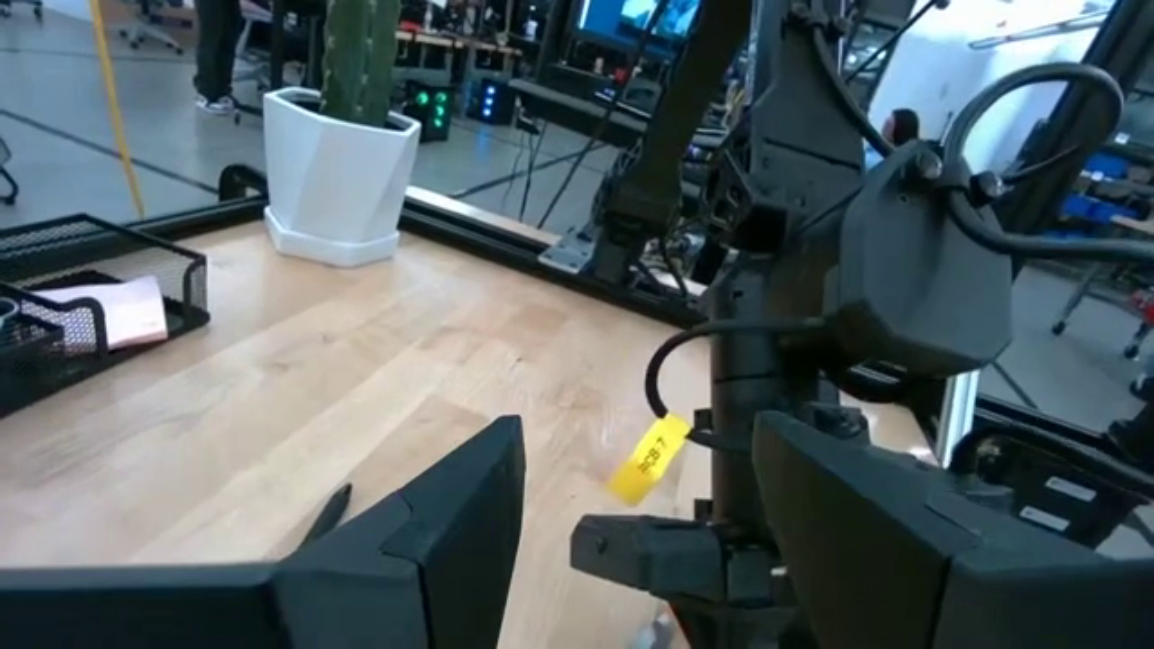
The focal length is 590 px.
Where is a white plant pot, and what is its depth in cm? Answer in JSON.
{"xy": [338, 163], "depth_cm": 52.1}
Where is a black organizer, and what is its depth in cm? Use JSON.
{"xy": [74, 251], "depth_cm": 42.4}
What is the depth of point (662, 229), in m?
0.646
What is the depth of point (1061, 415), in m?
2.966
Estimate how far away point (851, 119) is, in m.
0.283
